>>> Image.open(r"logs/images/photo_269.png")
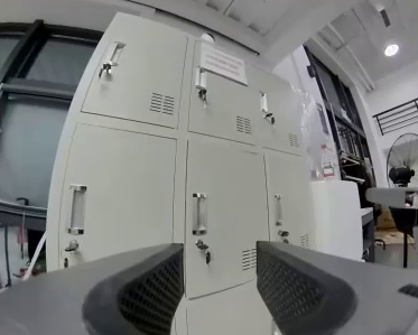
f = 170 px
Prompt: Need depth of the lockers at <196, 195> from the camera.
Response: approximately 448 millimeters

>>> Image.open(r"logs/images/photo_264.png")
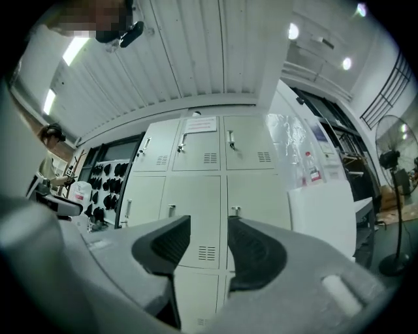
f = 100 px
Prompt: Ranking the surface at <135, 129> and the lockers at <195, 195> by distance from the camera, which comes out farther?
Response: the surface at <135, 129>

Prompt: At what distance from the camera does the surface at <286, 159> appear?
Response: approximately 542 millimeters

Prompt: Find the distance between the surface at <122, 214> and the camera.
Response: approximately 426 millimeters

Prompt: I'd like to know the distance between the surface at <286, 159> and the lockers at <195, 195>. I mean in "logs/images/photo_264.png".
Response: approximately 587 millimeters

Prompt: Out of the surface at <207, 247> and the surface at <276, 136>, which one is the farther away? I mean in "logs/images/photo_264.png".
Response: the surface at <276, 136>

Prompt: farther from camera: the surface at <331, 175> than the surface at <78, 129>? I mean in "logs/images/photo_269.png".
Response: yes

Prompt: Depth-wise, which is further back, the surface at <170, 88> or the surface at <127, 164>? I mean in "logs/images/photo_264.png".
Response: the surface at <127, 164>

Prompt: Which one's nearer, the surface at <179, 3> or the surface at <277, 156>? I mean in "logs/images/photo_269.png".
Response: the surface at <277, 156>

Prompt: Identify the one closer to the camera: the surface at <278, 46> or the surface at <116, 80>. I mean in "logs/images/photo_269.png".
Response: the surface at <116, 80>

